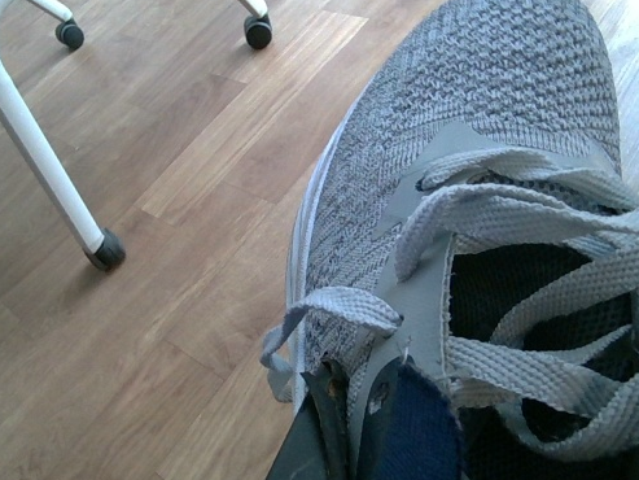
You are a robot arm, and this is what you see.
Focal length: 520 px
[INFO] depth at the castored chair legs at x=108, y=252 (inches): 28.7
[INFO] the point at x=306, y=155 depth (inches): 31.5
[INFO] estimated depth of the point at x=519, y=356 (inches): 3.4
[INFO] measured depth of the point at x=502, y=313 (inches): 4.2
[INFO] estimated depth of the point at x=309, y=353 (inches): 4.2
